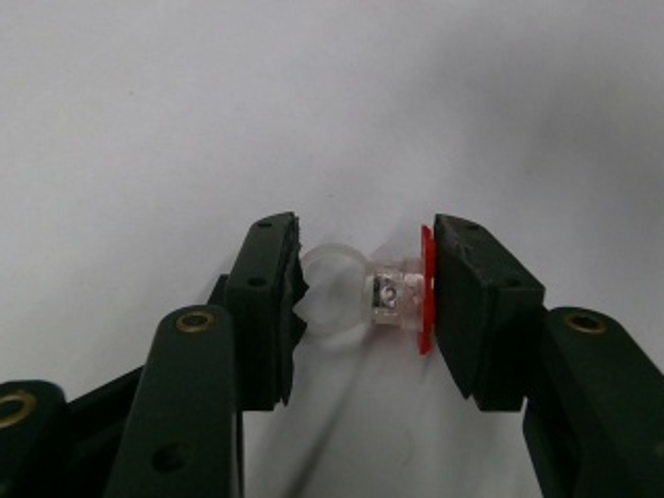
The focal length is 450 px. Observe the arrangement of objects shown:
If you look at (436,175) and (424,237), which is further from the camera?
(436,175)

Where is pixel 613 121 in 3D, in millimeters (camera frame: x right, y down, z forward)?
(106, -48, 168)

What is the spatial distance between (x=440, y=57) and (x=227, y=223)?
109 millimetres

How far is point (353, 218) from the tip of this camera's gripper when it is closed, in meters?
0.021

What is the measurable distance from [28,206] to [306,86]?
0.293 feet

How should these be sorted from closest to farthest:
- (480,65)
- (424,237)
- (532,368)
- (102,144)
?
(532,368), (424,237), (102,144), (480,65)

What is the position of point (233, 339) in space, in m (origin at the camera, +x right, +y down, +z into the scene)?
(-0.015, 0.014, 0.070)

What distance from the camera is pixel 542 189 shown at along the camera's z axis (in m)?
0.145

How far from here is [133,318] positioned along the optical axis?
4.08 inches

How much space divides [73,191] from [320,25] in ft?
0.350

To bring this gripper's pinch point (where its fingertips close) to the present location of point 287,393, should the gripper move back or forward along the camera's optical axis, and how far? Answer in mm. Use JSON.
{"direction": "back", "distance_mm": 19}

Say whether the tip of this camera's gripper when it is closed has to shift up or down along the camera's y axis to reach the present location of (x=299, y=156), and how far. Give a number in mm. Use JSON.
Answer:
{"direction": "up", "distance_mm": 35}

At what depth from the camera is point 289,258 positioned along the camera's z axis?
3.66 inches

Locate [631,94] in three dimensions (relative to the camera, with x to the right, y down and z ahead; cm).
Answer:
(12.1, -6.2, 18.0)

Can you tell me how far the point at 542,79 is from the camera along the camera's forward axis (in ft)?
0.572

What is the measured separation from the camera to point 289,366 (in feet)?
0.304

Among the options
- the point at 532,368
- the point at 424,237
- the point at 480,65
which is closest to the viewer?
the point at 532,368

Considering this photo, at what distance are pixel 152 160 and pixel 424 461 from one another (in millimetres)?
104

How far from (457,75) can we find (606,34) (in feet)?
0.290

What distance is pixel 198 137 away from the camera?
0.435 ft

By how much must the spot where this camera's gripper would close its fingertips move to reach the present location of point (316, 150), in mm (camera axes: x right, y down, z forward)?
(-15, -38, 24)

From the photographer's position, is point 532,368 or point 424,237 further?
point 424,237

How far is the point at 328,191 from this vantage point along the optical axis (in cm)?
13.0

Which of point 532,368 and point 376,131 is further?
point 376,131

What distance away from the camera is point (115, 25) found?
0.151m

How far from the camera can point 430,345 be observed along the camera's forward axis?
97 millimetres

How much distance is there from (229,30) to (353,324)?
4.66 inches
